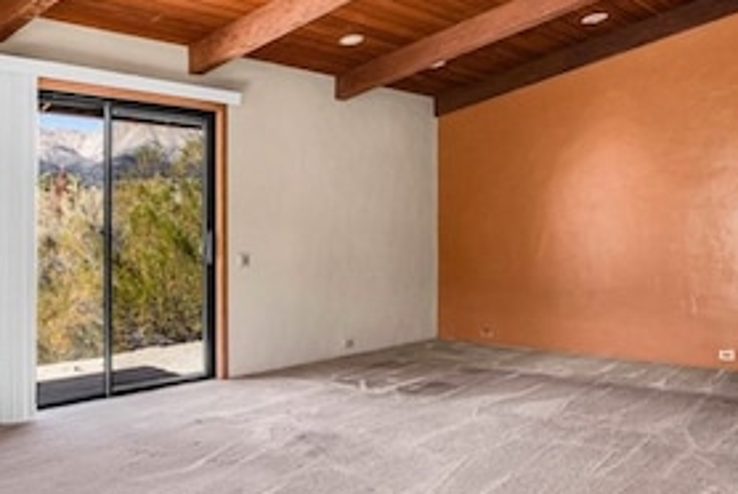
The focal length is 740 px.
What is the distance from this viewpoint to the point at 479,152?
26.7 feet

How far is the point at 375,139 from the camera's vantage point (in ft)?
25.2

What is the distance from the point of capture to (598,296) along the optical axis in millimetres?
7423

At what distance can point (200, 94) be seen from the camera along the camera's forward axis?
5.77 m

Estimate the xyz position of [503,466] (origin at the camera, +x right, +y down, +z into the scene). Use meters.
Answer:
(0.69, 1.16, 4.02)

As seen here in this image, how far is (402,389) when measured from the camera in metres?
5.86

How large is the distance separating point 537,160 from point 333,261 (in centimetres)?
237

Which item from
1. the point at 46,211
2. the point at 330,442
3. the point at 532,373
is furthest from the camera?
the point at 532,373

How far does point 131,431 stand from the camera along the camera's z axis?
451cm

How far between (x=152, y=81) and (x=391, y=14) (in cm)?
194

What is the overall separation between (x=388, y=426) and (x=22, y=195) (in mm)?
2832

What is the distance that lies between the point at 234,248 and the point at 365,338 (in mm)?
1965

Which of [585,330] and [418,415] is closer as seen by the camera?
[418,415]

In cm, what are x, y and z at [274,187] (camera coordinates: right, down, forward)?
(-87, -55, 657)

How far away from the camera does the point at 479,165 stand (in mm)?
8149

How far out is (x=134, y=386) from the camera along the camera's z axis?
18.4 ft

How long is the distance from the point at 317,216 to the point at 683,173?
3.36 m

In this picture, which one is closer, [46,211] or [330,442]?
[330,442]

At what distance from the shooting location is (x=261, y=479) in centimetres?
373

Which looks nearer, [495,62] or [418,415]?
[418,415]

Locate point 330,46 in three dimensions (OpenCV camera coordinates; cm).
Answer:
(-36, -174, 633)

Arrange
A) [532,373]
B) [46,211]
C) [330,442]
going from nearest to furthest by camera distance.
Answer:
1. [330,442]
2. [46,211]
3. [532,373]

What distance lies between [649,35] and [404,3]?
266 cm
